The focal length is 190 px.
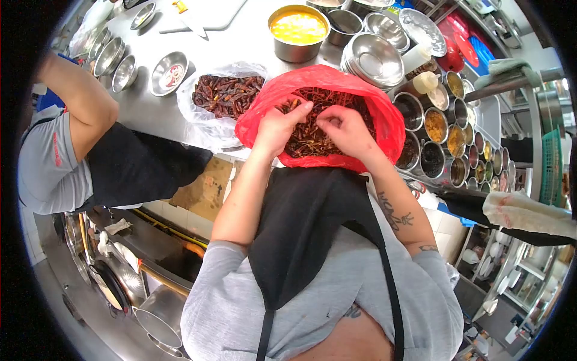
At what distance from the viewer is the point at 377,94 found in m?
0.307

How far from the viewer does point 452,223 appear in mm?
1421

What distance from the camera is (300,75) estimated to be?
32.9cm

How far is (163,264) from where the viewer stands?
0.650 meters

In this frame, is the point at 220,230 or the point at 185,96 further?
the point at 185,96

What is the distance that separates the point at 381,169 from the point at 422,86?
304 millimetres

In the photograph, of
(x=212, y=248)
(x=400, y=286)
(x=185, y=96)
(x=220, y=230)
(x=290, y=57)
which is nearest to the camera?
(x=400, y=286)

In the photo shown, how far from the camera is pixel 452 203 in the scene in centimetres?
53.3

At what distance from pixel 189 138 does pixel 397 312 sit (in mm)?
639

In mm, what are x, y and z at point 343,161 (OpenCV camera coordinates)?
(89, -35, 392)

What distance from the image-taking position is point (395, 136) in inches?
14.10

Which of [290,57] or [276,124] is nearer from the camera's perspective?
[276,124]

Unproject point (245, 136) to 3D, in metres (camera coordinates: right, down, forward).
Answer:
(-0.110, -0.082, 0.343)

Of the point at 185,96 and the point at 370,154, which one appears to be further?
the point at 185,96

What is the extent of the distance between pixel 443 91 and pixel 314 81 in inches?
19.90

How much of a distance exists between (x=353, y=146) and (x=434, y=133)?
0.390 m

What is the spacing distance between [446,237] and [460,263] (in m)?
0.391

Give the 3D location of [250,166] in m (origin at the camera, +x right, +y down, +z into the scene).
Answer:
(-0.095, -0.021, 0.330)

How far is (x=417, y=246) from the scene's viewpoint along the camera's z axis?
0.959 ft

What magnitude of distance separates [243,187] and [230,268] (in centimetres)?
14.9

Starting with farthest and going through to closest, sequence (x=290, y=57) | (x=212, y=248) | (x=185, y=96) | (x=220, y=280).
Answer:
(x=290, y=57), (x=185, y=96), (x=212, y=248), (x=220, y=280)

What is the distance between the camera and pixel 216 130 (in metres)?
0.443

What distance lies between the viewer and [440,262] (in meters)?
0.242
